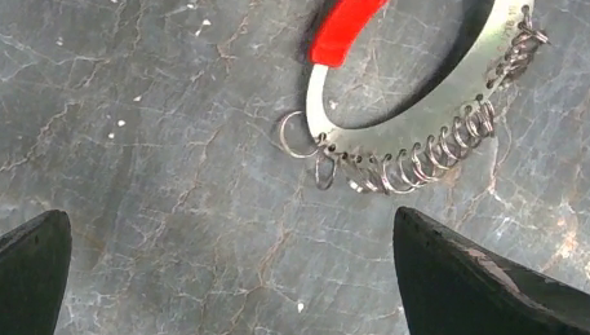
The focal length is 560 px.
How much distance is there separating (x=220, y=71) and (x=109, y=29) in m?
0.054

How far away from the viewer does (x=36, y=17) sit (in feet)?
0.757

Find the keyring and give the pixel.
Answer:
(403, 141)

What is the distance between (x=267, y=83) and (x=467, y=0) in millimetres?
113

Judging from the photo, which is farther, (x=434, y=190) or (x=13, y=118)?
(x=434, y=190)

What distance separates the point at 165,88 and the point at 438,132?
0.470 ft

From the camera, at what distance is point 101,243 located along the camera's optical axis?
25.8 cm

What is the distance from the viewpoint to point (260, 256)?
284 mm

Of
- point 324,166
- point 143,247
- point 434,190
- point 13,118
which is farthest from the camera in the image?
point 434,190

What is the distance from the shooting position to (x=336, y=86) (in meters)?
0.279

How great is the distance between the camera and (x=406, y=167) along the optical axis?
0.299 m

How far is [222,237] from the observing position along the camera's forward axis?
27.6cm

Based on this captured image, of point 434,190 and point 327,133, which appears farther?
point 434,190

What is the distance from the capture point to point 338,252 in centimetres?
29.7

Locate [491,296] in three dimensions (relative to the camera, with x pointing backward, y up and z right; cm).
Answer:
(-9.6, -2.1, 3.2)

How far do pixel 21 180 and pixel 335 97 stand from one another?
154mm

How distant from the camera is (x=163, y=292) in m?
0.272

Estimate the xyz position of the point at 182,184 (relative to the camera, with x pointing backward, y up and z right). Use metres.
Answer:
(-0.265, -0.008, -0.054)
